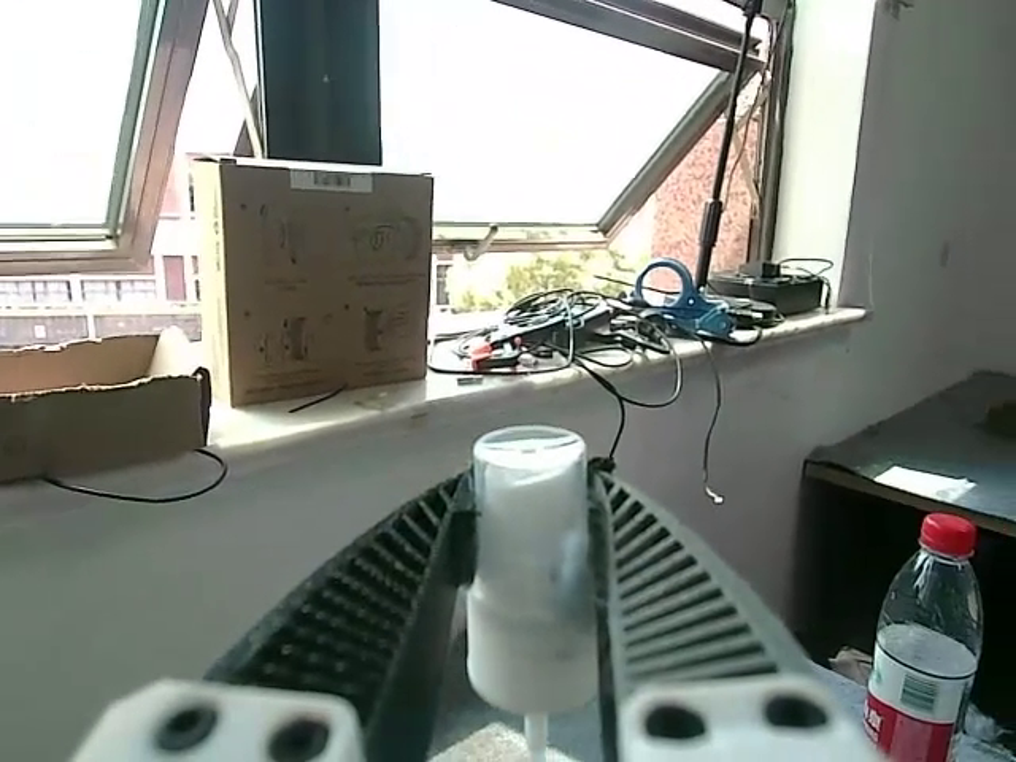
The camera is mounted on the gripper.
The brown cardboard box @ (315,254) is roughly 18.4 cm across.
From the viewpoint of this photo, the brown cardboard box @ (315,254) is 56.3 cm away.
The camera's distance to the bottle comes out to 48.5 cm.
